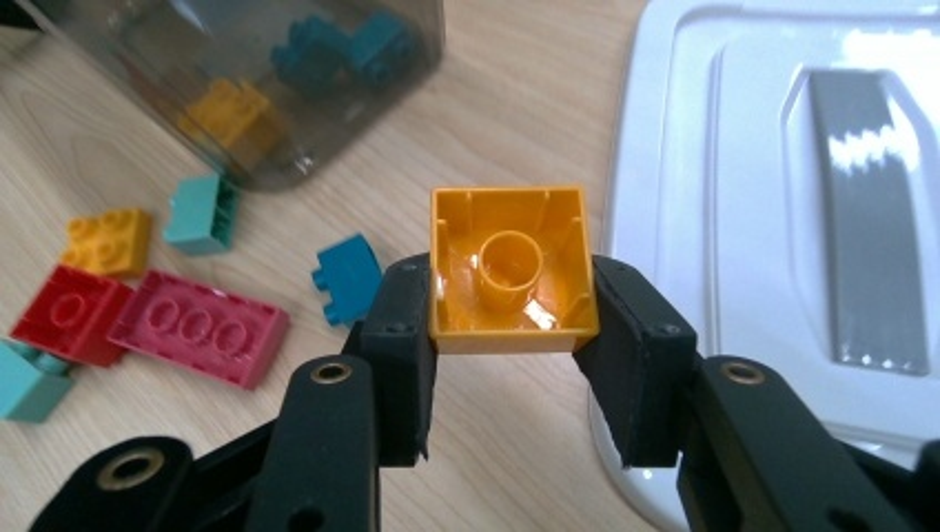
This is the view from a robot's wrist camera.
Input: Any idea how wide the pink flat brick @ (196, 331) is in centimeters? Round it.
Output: Approximately 3 centimeters.
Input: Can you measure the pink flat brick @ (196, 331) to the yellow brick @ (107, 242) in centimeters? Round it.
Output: Approximately 6 centimeters.
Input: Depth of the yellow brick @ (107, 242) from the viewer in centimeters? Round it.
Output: I'd estimate 20 centimeters.
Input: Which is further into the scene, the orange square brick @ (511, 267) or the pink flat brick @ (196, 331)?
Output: The pink flat brick, I'd say.
